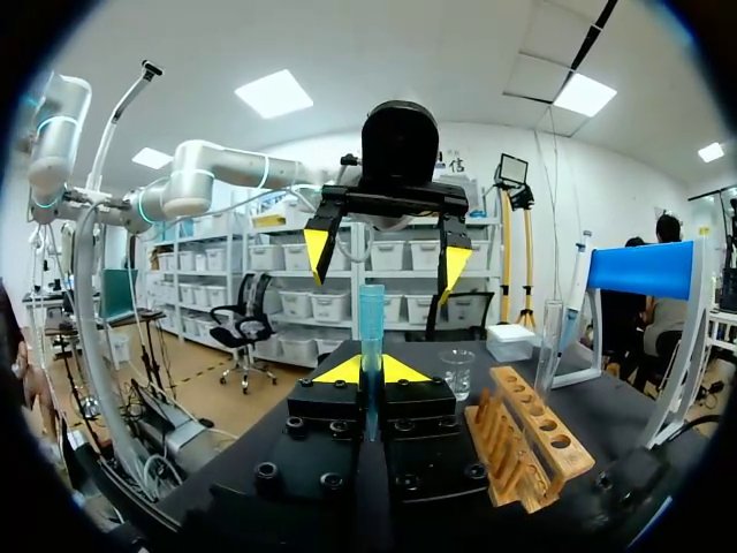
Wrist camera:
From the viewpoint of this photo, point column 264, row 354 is 2.2 metres away.
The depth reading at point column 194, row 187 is 0.4 metres.
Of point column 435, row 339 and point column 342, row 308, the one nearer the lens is point column 435, row 339.
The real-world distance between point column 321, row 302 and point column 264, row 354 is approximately 0.9 metres.
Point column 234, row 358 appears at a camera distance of 2.2 metres.
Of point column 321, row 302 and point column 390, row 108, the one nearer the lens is point column 390, row 108.
